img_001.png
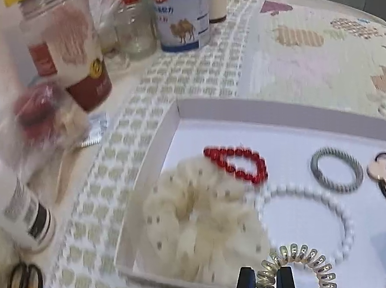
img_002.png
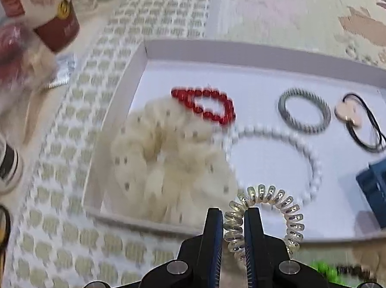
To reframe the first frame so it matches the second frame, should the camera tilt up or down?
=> down
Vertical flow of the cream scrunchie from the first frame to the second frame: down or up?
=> up
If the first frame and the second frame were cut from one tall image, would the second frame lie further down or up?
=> down
